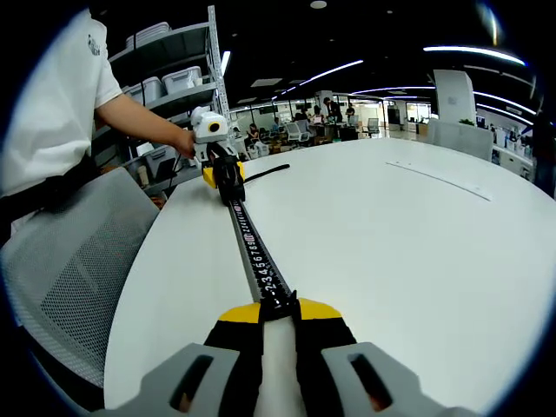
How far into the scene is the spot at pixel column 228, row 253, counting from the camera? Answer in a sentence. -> The spot at pixel column 228, row 253 sits 0.20 m from the camera.
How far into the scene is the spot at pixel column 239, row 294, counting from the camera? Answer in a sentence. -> The spot at pixel column 239, row 294 sits 0.14 m from the camera.
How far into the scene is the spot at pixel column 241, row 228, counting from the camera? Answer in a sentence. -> The spot at pixel column 241, row 228 sits 0.22 m from the camera.
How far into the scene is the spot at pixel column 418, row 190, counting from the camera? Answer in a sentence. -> The spot at pixel column 418, row 190 sits 0.25 m from the camera.
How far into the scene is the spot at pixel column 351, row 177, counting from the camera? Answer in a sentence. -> The spot at pixel column 351, row 177 sits 0.35 m from the camera.
